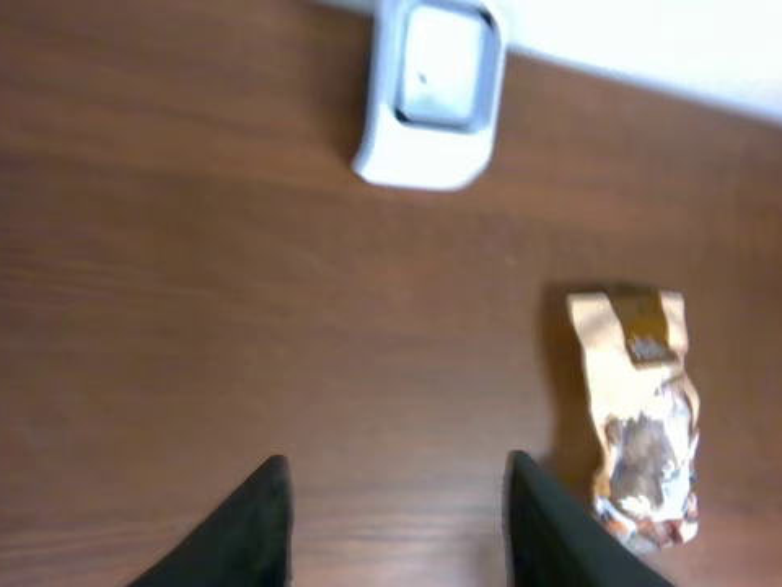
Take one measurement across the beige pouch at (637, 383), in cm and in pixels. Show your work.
Real size ≈ 23.8 cm
Edge pixels: (625, 289), (658, 548)
Size in the image = √((658 − 625)² + (548 − 289)²) = 261 px
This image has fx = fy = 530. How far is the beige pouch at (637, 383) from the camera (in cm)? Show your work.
Depth = focal length × real size / size in the image = 530 × 23.8 / 261 = 48.3 cm
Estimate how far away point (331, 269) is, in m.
0.408
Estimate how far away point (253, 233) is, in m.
0.389
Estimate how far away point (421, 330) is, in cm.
43.0
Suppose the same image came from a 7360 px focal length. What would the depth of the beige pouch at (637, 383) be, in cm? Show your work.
Depth = focal length × real size / size in the image = 7360 × 23.8 / 261 = 671.1 cm
